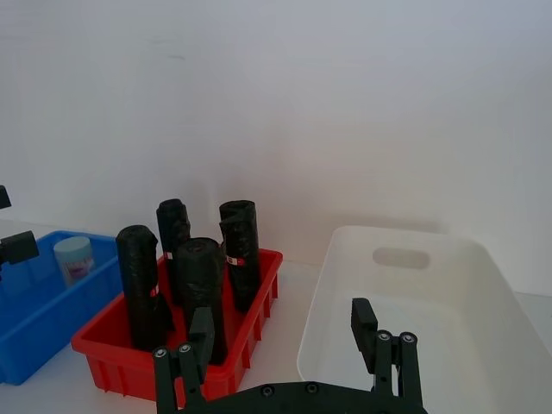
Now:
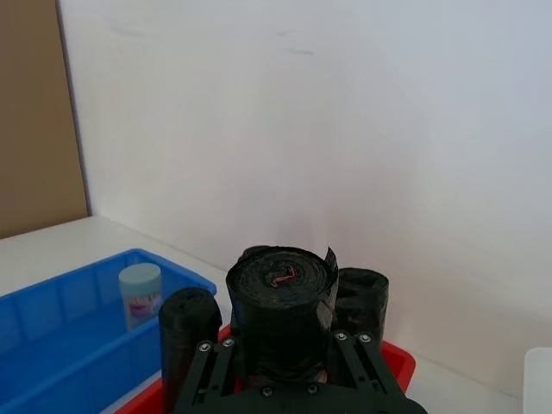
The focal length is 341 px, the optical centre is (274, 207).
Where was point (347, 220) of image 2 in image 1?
[228, 178]
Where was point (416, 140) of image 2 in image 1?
[264, 116]
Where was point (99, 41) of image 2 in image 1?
out of view
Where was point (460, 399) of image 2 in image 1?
[315, 278]
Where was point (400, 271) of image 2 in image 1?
[269, 207]
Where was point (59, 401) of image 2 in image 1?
[40, 331]
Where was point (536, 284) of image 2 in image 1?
[343, 196]
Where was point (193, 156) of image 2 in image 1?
[92, 146]
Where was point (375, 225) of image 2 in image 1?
[248, 178]
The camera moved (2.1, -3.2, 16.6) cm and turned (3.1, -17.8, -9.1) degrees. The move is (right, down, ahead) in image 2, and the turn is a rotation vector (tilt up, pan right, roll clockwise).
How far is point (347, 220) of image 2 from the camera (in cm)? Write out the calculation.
Match in image 1: (228, 178)
Lens distortion: small
With the camera's turn undone = (228, 178) rotated by (-3.1, 17.8, 9.1) degrees = (338, 198)
Parallax in y = 198 − 220 = -22 px
Pixels from centre = 198 − 207 = -9 px
Depth = (focal length × move down − pixels from centre × move ahead) / parallax = (341 × (-3.2) − (-9) × 16.6) / (-22) = (-1091.2 − (-149.4)) / (-22) = -941.8 / (-22) = 42.8 cm
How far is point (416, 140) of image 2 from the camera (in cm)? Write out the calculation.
Match in image 1: (264, 116)
Lens distortion: small
With the camera's turn undone = (264, 116) rotated by (-3.1, 17.8, 9.1) degrees = (385, 140)
Parallax in x = 385 − 416 = -31 px
Pixels from centre = 385 − 274 = 111 px
Depth = (focal length × move right − pixels from centre × move ahead) / parallax = (341 × 2.1 − 111 × 16.6) / (-31) = (716.1 − 1842.6) / (-31) = -1126.5 / (-31) = 36.3 cm
